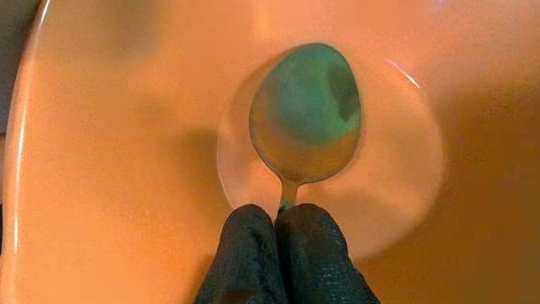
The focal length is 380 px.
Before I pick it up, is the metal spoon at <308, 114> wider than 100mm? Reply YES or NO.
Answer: NO.
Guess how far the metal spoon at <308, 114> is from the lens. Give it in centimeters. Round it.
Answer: 13cm.
